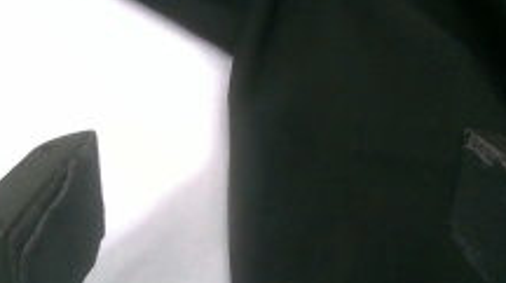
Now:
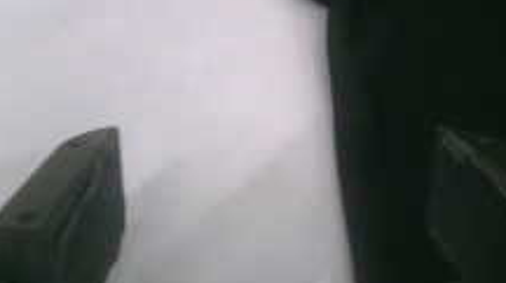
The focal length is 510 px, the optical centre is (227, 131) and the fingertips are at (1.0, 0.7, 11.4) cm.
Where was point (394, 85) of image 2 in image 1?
[285, 134]
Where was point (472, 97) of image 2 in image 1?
[358, 144]
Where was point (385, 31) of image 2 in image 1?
[281, 83]
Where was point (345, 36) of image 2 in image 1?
[247, 86]
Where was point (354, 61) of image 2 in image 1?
[254, 108]
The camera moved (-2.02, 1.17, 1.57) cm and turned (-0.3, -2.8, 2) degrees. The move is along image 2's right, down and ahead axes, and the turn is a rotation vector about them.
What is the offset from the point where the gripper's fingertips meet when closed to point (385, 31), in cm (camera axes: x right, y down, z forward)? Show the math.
In image 1: (281, 83)
Lens distortion: small
Corrected for the turn = (281, 83) rotated by (0.3, 2.8, -2) degrees = (305, 78)
Shift in x = 305 - 385 = -80 px
Pixels from centre = 305 - 227 = 78 px
Depth = (focal length * move right - pixels from centre * move ahead) / shift = (510 * (-2.02) - 78 * 1.57) / (-80) = (-1030.2 - 122.46) / (-80) = -1152.66 / (-80) = 14.4 cm
Right of the camera = (x - centre x) * depth / focal length = (385 - 227) * 14.4 / 510 = 4.5 cm
Down from the camera = (y - centre y) * depth / focal length = (31 - 131) * 14.4 / 510 = -2.8 cm
From the fingertips = (right, down, depth) - fingertips = (4.5, -2.8, 14.4) - (1.0, 0.7, 11.4) = (3.5, -3.5, 3.0) cm
Would closing now pinch that exact spot? no
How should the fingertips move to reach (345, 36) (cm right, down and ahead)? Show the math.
In image 1: (247, 86)
Lens distortion: small
Corrected for the turn = (247, 86) rotated by (0.3, 2.8, -2) degrees = (270, 82)
Shift in x = 270 - 345 = -75 px
Pixels from centre = 270 - 227 = 43 px
Depth = (focal length * move right - pixels from centre * move ahead) / shift = (510 * (-2.02) - 43 * 1.57) / (-75) = (-1030.2 - 67.51) / (-75) = -1097.71 / (-75) = 14.6 cm
Right of the camera = (x - centre x) * depth / focal length = (345 - 227) * 14.6 / 510 = 3.4 cm
Down from the camera = (y - centre y) * depth / focal length = (36 - 131) * 14.6 / 510 = -2.7 cm
From the fingertips = (right, down, depth) - fingertips = (3.4, -2.7, 14.6) - (1.0, 0.7, 11.4) = (2.4, -3.4, 3.2) cm
Would closing now pinch that exact spot? no
